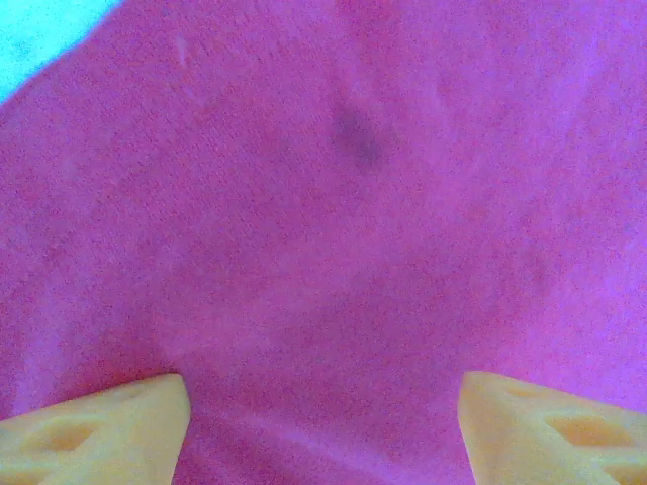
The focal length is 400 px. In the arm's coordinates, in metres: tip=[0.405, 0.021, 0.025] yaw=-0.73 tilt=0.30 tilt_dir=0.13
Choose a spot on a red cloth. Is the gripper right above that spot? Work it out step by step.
Red cloth: pixel (319, 209)
Spot straight below the gripper: (316, 381)
Gap right in the image ≈ 0.002 m
Gap up in the image ≈ 0.043 m
Image right, in the arm's axes = (cos(yaw), sin(yaw)) = (cos(-0.73), sin(-0.73)) = (0.745, -0.667)
Image up, in the arm's axes = (-sin(yaw), cos(yaw)) = (0.667, 0.745)
Move = gap right × image right + gap up × image up = 0.002 × (0.745, -0.667) + 0.043 × (0.667, 0.745) = (0.030, 0.031) m
New position = tip + move = (0.405, 0.021) + (0.030, 0.031) = (0.435, 0.052) m
Distance to move = √(0.030² + 0.031²) = 0.043 m
Lined up (within 0.02 m)? 0.043 ≥ 0.02, so no
